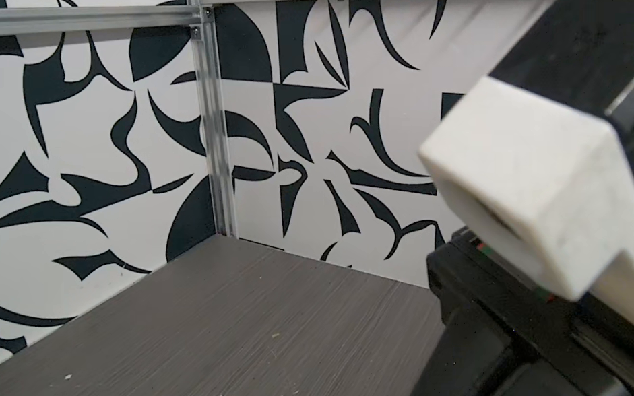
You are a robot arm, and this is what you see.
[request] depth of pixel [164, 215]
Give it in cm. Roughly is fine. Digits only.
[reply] 89
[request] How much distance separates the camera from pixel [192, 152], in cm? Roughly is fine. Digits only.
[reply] 93
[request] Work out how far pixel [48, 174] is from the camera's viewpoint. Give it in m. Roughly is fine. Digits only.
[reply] 0.70
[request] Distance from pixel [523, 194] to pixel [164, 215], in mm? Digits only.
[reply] 885
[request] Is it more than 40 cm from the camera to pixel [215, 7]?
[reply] yes
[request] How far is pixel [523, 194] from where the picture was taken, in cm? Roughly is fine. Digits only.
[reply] 7
